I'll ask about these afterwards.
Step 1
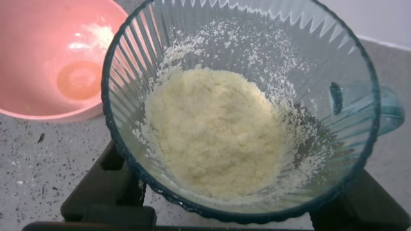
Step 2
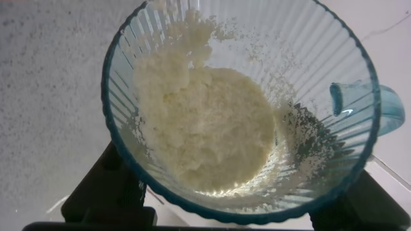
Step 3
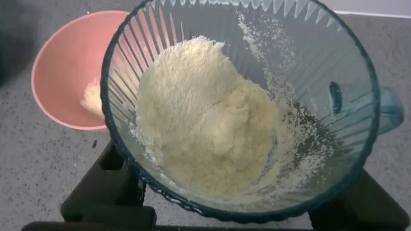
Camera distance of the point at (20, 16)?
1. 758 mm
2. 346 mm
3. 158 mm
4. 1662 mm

2

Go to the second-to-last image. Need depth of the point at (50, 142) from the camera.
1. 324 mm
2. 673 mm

1

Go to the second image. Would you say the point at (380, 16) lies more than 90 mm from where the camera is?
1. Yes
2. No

1

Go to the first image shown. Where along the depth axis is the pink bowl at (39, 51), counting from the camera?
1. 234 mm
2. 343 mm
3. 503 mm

1

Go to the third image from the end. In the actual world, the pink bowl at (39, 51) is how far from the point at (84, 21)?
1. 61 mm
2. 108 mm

1

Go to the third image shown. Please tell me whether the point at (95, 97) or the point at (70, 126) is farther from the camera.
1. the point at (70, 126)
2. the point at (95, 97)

2

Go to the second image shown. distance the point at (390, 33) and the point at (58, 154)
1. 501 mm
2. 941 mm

1

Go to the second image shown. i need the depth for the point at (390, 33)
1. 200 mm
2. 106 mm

1

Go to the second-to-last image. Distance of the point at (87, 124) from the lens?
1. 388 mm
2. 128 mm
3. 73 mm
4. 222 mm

1

